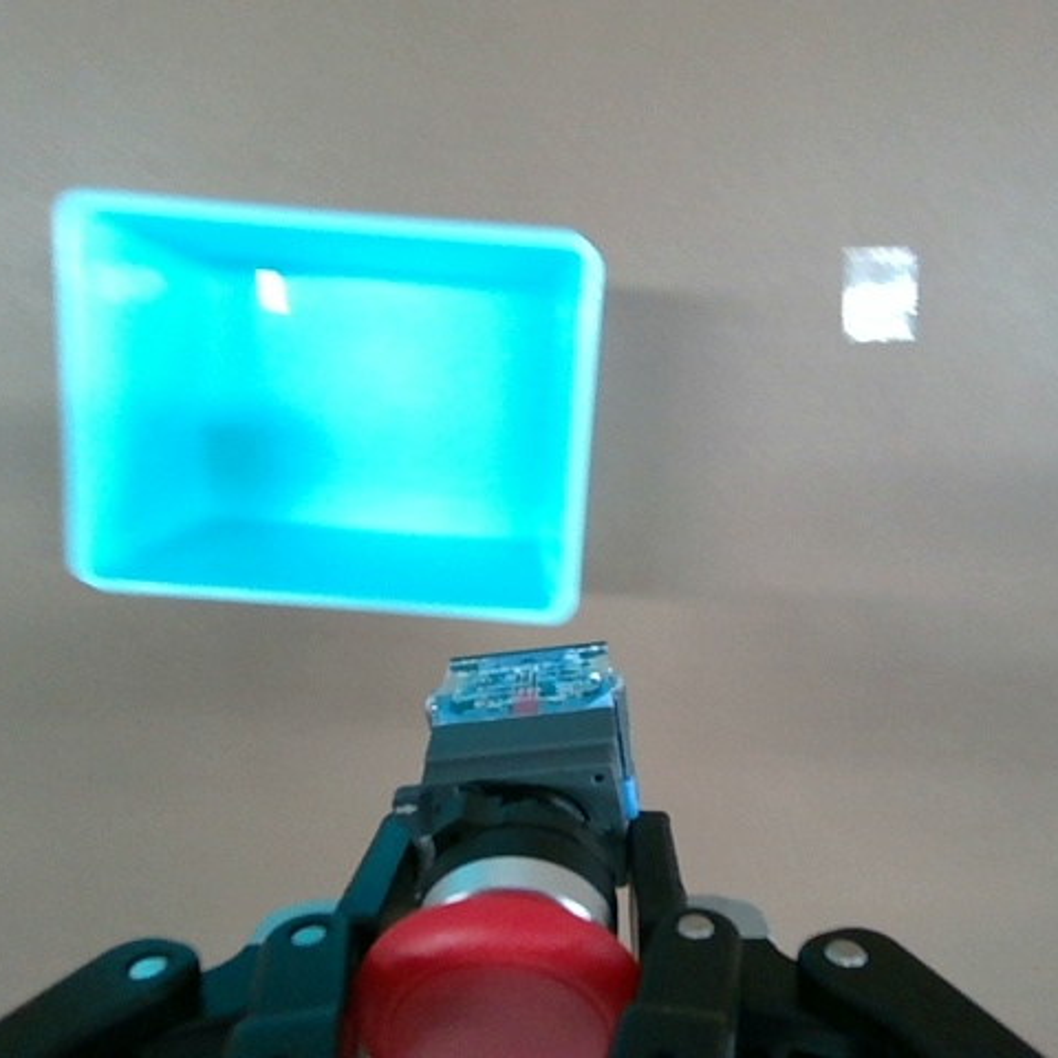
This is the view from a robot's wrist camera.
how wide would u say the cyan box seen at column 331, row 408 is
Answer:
14.8 cm
